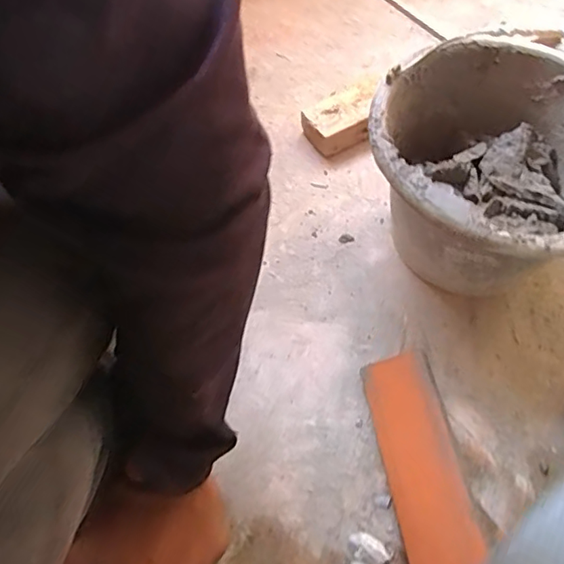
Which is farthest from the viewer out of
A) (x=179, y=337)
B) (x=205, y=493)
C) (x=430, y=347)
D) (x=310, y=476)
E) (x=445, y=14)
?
(x=445, y=14)

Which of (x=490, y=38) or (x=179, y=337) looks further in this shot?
(x=490, y=38)

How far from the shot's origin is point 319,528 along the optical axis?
0.448 meters

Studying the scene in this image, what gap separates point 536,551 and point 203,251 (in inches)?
6.56

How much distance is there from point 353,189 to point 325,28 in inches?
12.73

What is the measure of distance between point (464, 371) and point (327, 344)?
134 mm

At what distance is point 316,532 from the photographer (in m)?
0.447

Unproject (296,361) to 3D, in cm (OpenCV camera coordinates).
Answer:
(1.6, 7.4, 51.6)

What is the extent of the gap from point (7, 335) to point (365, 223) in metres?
0.442

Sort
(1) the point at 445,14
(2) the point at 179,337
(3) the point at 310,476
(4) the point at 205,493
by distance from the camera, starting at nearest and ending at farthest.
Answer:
(2) the point at 179,337
(4) the point at 205,493
(3) the point at 310,476
(1) the point at 445,14

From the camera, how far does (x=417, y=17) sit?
2.536ft

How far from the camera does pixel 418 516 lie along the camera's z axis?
17.25 inches

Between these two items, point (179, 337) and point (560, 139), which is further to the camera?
point (560, 139)

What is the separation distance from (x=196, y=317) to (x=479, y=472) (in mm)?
327

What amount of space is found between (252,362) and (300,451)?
91 millimetres

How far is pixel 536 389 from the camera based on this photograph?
50.1 centimetres

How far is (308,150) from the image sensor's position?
64.0 centimetres

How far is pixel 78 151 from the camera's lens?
0.571 ft

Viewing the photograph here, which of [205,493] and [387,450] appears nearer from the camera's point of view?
[205,493]

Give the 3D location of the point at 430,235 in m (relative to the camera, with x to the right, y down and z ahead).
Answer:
(0.132, -0.042, 0.457)

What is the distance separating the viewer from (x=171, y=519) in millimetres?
398

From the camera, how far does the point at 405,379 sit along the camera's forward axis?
0.459 metres

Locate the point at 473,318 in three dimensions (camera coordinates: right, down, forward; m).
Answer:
(0.196, 0.036, 0.532)
